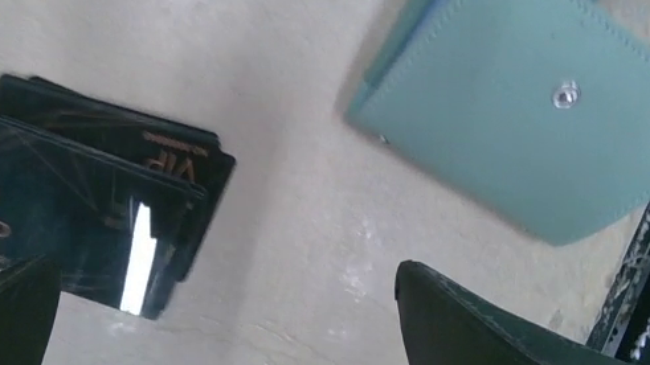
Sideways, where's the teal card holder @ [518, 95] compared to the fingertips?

Approximately 9.9 cm right.

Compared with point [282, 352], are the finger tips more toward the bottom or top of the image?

The finger tips are closer to the top edge than point [282, 352].

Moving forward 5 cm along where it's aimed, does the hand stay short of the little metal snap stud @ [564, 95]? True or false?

True

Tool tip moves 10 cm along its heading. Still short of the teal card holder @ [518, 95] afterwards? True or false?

False

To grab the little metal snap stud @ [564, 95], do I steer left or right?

right

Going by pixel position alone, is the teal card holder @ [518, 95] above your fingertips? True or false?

True.

